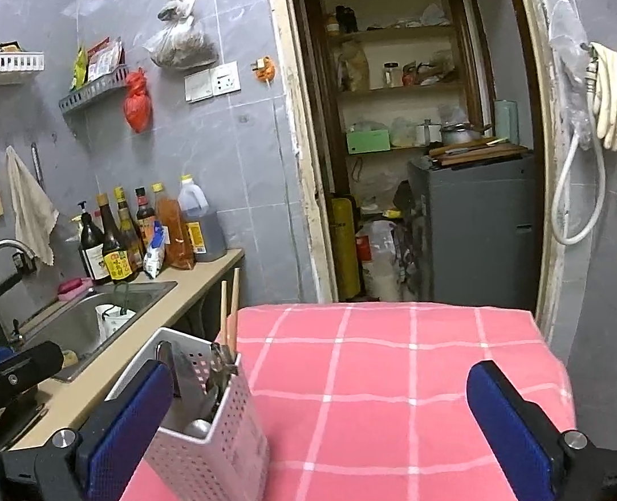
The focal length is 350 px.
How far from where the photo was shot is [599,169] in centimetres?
62.6

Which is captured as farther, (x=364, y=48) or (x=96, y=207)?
(x=364, y=48)

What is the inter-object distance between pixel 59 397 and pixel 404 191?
1770 millimetres

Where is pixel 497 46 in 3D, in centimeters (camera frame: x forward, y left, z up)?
(135.2, -93.5, 103.7)

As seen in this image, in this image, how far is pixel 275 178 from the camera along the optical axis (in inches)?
37.75

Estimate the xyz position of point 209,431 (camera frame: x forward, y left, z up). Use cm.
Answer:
(21.9, 7.1, -12.9)

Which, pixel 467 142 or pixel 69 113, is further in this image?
pixel 467 142

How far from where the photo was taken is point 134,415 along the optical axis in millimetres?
81

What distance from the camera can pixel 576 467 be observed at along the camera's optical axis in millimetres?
49

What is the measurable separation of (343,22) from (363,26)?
134mm

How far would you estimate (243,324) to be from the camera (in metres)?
0.574

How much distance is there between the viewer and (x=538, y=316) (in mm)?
955

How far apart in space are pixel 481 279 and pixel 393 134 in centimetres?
112.8

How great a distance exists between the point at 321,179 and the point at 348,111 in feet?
4.258

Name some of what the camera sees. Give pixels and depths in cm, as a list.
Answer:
- doorway (417, 136): 197.2 cm

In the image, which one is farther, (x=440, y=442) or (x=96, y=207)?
(x=96, y=207)

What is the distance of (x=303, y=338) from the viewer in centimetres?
51.1

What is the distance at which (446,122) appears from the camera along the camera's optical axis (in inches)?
76.62
